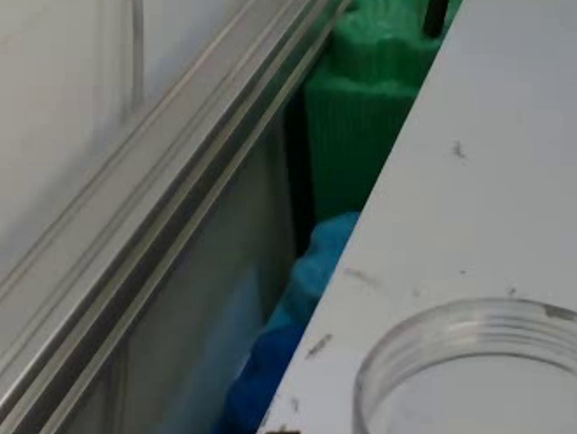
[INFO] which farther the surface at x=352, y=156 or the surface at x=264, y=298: the surface at x=264, y=298
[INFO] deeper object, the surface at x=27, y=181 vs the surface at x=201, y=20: the surface at x=201, y=20
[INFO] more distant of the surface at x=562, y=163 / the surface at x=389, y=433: the surface at x=562, y=163
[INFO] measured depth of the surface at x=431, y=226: 55.9 cm
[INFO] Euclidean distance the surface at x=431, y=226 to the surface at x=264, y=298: 53.6 cm
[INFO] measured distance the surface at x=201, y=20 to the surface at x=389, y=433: 66.3 cm
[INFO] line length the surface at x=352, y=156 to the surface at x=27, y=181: 33.6 cm
